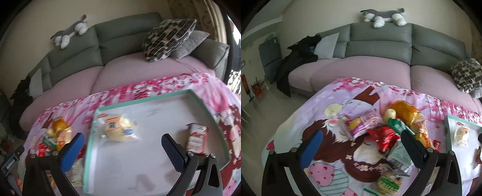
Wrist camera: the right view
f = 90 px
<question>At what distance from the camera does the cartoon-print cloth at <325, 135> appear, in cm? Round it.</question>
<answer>23 cm</answer>
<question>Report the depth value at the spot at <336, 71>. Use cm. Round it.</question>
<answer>63 cm</answer>
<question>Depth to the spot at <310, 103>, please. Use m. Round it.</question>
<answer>0.33 m</answer>
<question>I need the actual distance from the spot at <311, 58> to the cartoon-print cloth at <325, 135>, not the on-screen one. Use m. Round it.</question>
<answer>1.09 m</answer>
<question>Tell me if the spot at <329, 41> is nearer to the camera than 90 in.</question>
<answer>yes</answer>
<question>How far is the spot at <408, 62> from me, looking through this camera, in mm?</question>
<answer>798 mm</answer>
